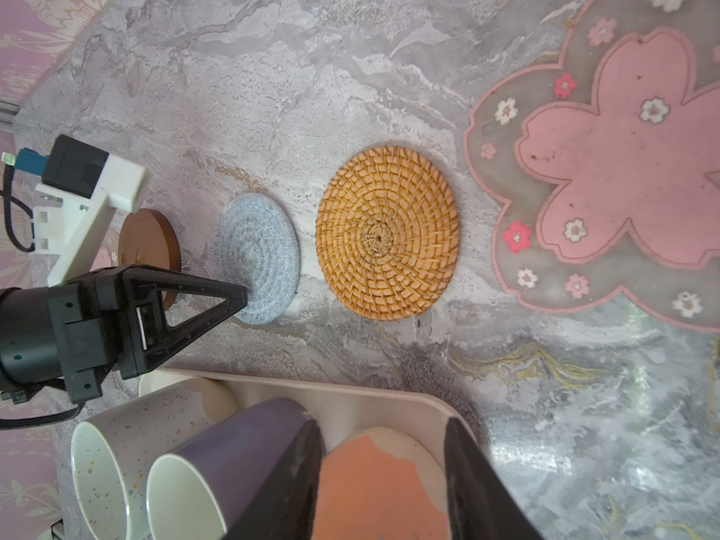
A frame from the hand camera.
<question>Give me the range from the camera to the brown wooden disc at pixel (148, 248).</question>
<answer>347 millimetres from the camera.</answer>
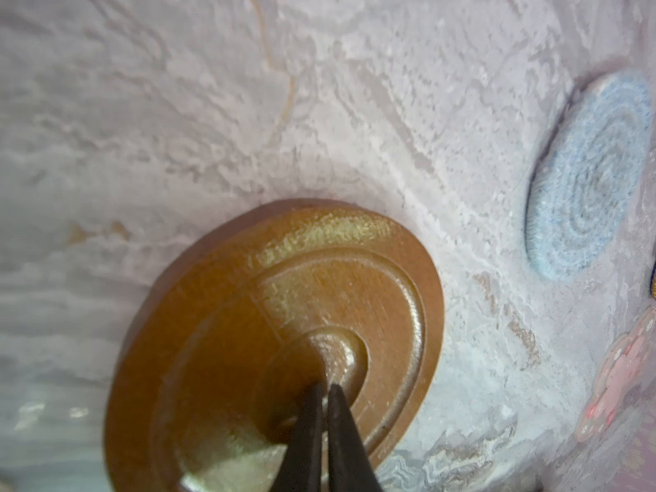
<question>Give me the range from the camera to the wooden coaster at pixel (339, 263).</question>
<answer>79 millimetres from the camera.</answer>
